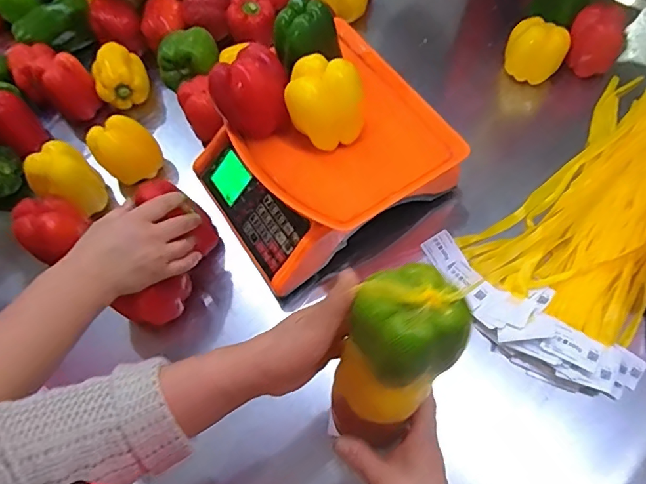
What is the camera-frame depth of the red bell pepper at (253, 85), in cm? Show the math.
Opposite edges: (220, 62), (269, 137)
Real span across the line of sight ≈ 10.4 cm
Span in the image = sqrt((269 - 220)^2 + (137 - 62)^2) = 90 px
Focal length ≈ 480 px
Depth = focal length * real span / span in the image = 480 * 10.4 / 90 = 55.5 cm
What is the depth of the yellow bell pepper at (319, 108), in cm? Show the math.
Opposite edges: (322, 55), (322, 150)
Real span across the line of sight ≈ 10.7 cm
Span in the image = 150 - 55 = 95 px
Depth = focal length * real span / span in the image = 480 * 10.7 / 95 = 54.1 cm
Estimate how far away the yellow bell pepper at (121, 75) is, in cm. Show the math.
Opposite edges: (119, 44), (120, 109)
Real span across the line of sight ≈ 10.3 cm
Span in the image = sqrt((120 - 119)^2 + (109 - 44)^2) = 65 px
Depth = focal length * real span / span in the image = 480 * 10.3 / 65 = 76.1 cm
